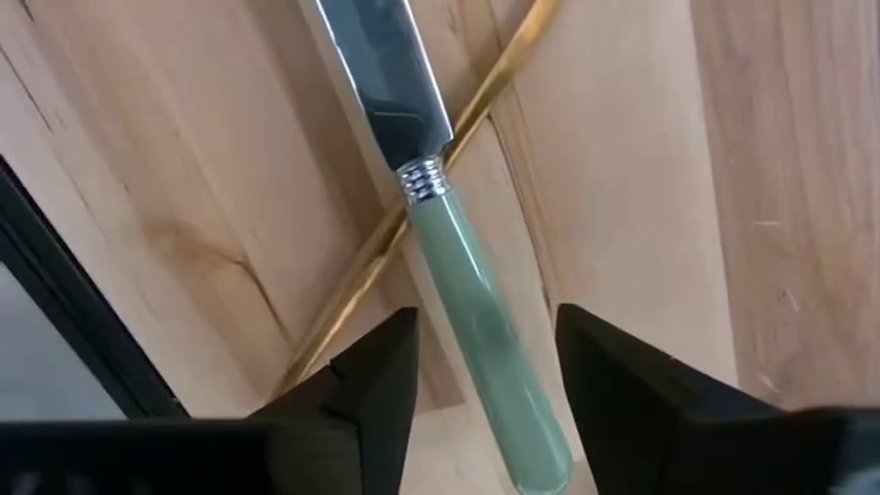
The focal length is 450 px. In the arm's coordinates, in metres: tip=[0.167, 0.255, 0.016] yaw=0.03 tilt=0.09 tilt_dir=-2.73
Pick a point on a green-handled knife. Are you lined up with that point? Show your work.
Green-handled knife: at (473, 305)
Where the gripper would land: (491, 312)
Gap right in the image ~ -0.005 m
Gap up in the image ~ 0.001 m
Image right, in the arm's axes = (cos(yaw), sin(yaw)) = (cos(0.03), sin(0.03)) = (1.000, 0.030)
Image up, in the arm's axes = (-sin(yaw), cos(yaw)) = (-0.030, 1.000)
Move = gap right * image right + gap up * image up = -0.005 * (1.000, 0.030) + 0.001 * (-0.030, 1.000) = (-0.005, 0.001) m
Goal = tip + move = (0.167, 0.255) + (-0.005, 0.001) = (0.162, 0.256) m
Length of the move = sqrt((-0.005)**2 + 0.001**2) = 0.005 m
Lined up (within 0.02 m)? 0.005 < 0.02, so yes
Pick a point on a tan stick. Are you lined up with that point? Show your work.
Tan stick: at (373, 257)
Where the gripper would land: (491, 312)
Gap right in the image ~ -0.035 m
Gap up in the image ~ 0.005 m
Image right, in the arm's axes = (cos(yaw), sin(yaw)) = (cos(0.03), sin(0.03)) = (1.000, 0.030)
Image up, in the arm's axes = (-sin(yaw), cos(yaw)) = (-0.030, 1.000)
Move = gap right * image right + gap up * image up = -0.035 * (1.000, 0.030) + 0.005 * (-0.030, 1.000) = (-0.035, 0.004) m
Goal = tip + move = (0.167, 0.255) + (-0.035, 0.004) = (0.132, 0.259) m
Length of the move = sqrt((-0.035)**2 + 0.004**2) = 0.035 m
Lined up (within 0.02 m)? 0.035 >= 0.02, so no
